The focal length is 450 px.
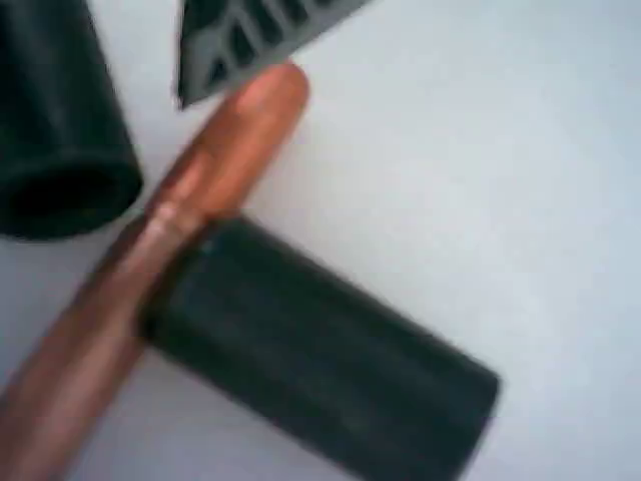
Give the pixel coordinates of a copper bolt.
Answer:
(204, 190)

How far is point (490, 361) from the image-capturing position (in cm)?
16.9

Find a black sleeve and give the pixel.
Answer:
(321, 350)
